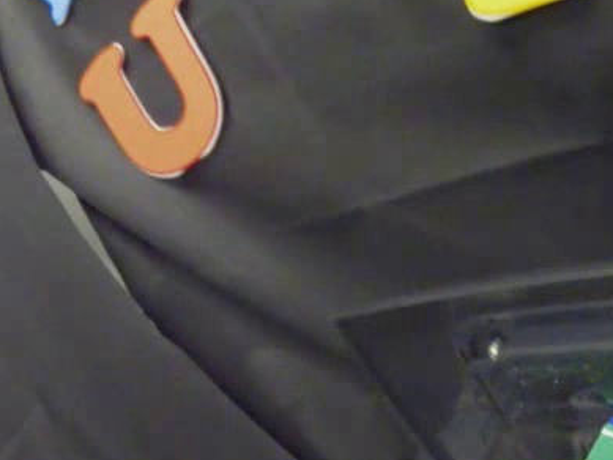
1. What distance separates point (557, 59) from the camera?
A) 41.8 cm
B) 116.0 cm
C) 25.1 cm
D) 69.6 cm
A
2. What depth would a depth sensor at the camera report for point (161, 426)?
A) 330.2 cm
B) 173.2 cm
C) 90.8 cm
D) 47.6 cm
C
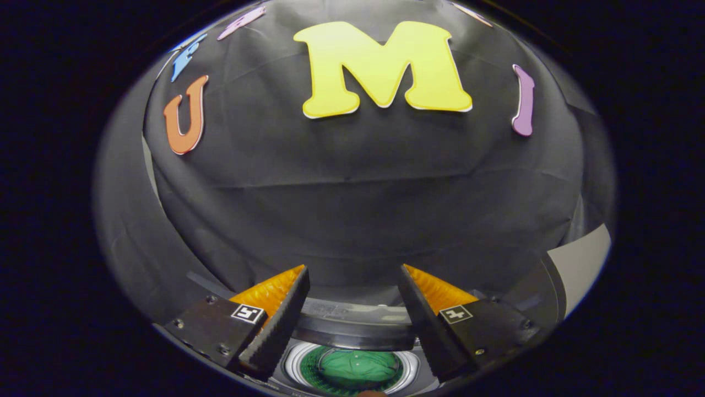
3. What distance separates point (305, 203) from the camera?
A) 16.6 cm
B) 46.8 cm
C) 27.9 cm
B
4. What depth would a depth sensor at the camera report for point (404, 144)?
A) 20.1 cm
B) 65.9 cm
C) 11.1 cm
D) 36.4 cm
D
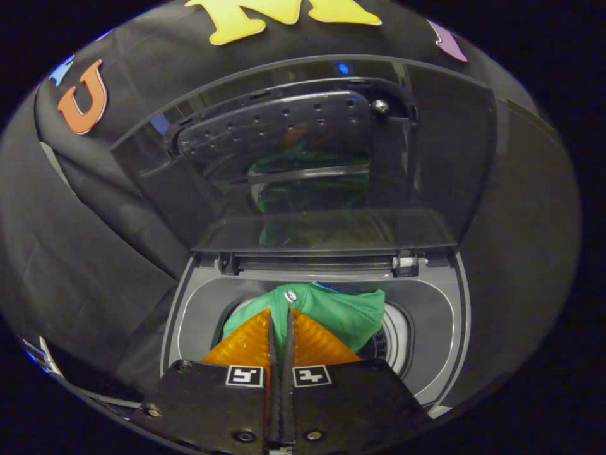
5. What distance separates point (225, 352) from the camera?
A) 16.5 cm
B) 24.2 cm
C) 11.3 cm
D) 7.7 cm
D
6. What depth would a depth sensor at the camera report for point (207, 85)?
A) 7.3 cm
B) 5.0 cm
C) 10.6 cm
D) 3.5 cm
C
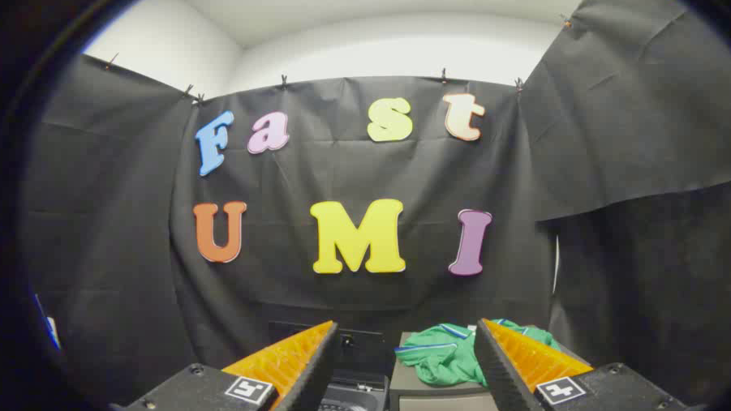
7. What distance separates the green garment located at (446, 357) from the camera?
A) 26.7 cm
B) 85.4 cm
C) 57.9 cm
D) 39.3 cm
D
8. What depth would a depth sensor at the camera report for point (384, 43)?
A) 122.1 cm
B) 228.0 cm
A
